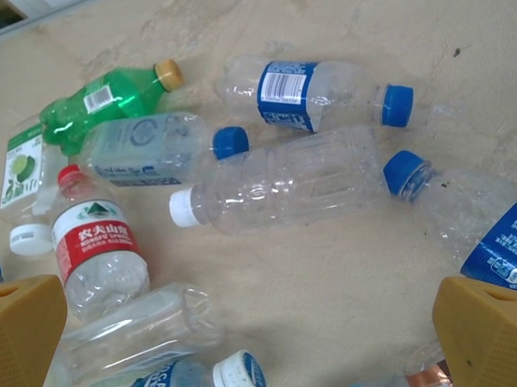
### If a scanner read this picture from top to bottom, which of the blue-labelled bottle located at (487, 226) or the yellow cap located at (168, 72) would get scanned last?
The blue-labelled bottle.

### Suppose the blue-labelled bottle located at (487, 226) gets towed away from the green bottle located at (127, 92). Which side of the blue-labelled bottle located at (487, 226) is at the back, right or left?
Left.

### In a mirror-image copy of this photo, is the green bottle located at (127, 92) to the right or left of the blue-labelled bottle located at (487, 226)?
Right.

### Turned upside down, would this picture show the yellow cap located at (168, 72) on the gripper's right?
Yes.

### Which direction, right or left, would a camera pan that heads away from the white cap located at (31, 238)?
Right.

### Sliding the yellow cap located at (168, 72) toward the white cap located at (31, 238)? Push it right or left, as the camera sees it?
Left.

